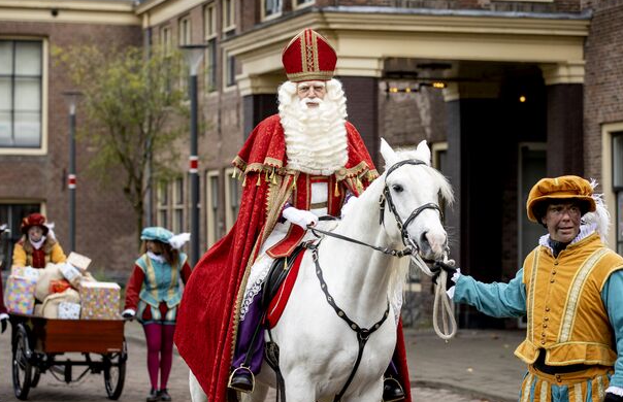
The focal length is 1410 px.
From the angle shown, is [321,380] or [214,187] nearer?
[321,380]

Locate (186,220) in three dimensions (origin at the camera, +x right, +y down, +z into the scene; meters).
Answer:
(-3.31, 0.50, 37.26)

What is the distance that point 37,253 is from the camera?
48.5 feet

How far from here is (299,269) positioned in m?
7.70

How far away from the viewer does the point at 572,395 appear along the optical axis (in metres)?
5.80

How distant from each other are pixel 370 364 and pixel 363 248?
600mm

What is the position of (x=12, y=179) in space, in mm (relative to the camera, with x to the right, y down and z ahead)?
(-8567, -607, 40484)

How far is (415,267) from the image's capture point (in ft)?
24.9

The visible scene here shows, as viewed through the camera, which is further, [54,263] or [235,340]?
[54,263]

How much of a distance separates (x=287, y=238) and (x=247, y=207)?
30 centimetres

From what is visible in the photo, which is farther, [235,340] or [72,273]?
[72,273]

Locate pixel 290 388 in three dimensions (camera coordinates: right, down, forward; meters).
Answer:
(-0.11, 0.97, 7.29)

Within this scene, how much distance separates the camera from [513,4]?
68.8 feet

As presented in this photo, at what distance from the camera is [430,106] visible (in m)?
24.9

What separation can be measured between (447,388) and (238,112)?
18.6 metres

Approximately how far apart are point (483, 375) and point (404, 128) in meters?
10.2

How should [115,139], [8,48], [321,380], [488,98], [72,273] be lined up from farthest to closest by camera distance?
[8,48] → [115,139] → [488,98] → [72,273] → [321,380]

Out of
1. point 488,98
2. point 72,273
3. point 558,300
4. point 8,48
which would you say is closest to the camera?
point 558,300

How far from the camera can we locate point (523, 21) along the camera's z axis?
20462 millimetres

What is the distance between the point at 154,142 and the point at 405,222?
2618cm

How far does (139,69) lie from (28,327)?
19005 mm

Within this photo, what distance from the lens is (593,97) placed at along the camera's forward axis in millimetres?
20638

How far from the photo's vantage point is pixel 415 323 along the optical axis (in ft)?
80.0
